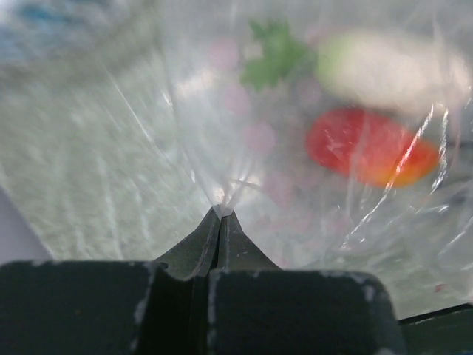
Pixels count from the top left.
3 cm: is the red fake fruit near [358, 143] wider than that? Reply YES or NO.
YES
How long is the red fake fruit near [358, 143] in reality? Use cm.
The object referred to as the red fake fruit near [358, 143] is roughly 11.7 cm long.
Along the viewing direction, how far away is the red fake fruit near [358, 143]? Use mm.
Along the camera's viewing axis, the red fake fruit near [358, 143] is 268 mm out.
